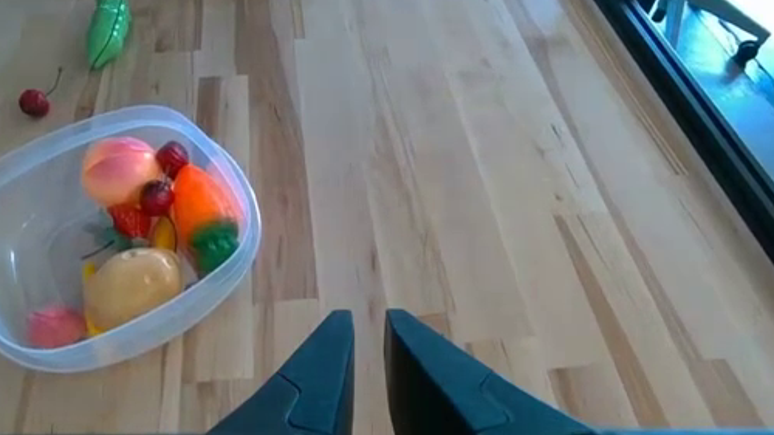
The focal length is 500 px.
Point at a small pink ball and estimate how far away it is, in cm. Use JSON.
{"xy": [119, 158], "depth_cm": 33.5}
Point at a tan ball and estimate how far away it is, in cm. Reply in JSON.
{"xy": [136, 282], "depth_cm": 28.6}
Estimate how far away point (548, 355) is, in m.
0.311
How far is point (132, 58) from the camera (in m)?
0.470
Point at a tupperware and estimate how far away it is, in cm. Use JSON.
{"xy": [27, 212], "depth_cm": 34.5}
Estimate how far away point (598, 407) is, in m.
0.293
